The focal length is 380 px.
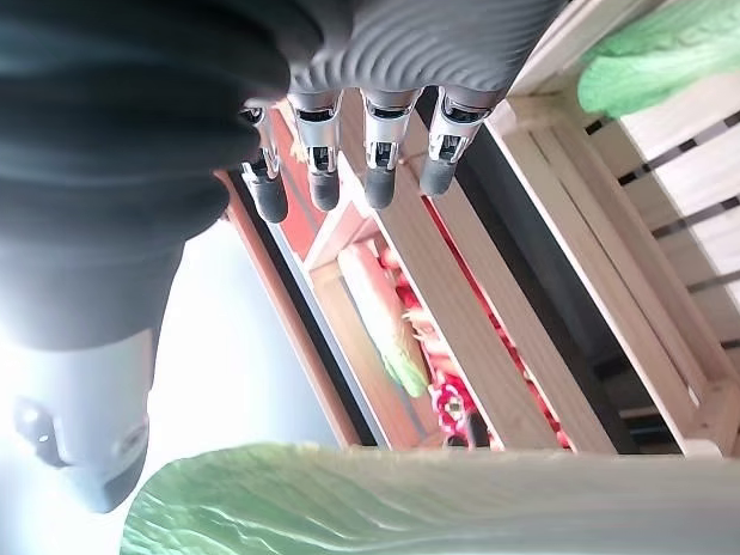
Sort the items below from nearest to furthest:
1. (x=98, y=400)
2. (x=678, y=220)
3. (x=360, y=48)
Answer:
(x=98, y=400) → (x=360, y=48) → (x=678, y=220)

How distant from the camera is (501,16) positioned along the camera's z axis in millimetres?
76

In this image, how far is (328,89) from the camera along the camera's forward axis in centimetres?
9.8

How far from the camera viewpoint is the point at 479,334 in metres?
0.441

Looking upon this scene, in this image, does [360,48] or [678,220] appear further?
[678,220]

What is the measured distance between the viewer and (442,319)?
430 mm

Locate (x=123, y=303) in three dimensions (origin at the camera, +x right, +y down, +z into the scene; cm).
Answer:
(-3.7, 0.4, 5.5)

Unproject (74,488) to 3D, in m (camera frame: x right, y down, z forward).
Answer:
(-0.057, 0.041, 0.069)

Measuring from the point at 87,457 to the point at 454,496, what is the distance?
0.297 feet

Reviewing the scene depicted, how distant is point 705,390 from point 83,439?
60.5 centimetres

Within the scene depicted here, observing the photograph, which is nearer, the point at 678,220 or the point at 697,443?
the point at 697,443

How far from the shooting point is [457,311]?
439 millimetres

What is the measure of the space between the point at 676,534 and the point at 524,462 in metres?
0.046

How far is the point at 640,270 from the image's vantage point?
1.634ft

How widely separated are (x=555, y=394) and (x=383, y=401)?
38.5 centimetres

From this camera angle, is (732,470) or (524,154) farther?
(524,154)

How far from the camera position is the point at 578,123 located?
51.7cm

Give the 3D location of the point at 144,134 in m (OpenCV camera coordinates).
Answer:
(-0.029, -0.018, 0.048)

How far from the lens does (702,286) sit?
1.607ft

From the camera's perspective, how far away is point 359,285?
0.728 m

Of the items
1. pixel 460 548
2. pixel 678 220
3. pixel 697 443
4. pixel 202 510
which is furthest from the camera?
pixel 678 220

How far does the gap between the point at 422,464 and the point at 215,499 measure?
2.81 inches

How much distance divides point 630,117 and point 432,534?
1.812ft
